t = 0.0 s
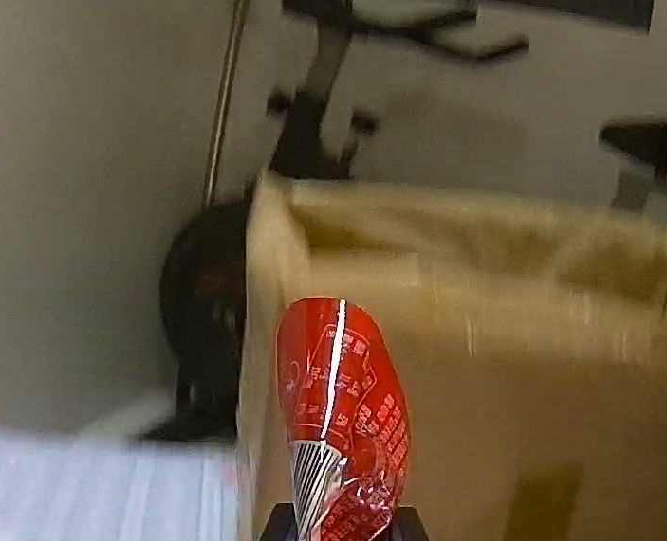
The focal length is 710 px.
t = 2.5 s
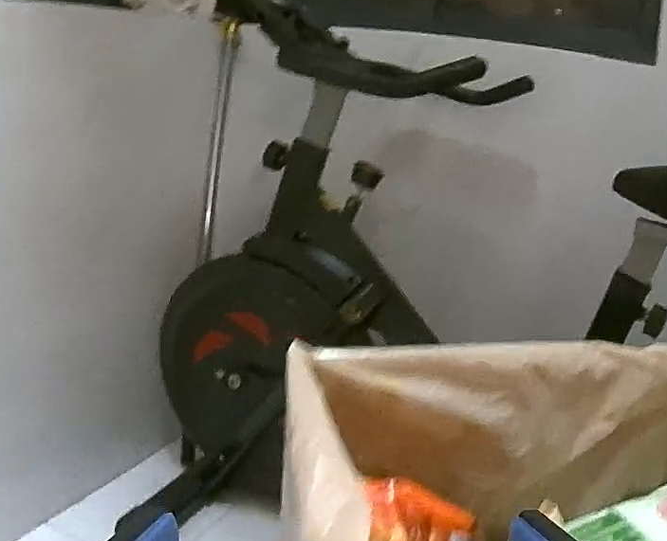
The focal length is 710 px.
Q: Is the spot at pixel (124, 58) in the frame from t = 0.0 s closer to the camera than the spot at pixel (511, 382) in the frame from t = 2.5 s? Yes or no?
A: No.
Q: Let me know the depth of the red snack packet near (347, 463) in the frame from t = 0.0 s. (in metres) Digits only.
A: 0.13
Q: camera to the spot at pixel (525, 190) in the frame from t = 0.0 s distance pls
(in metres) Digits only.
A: 1.37
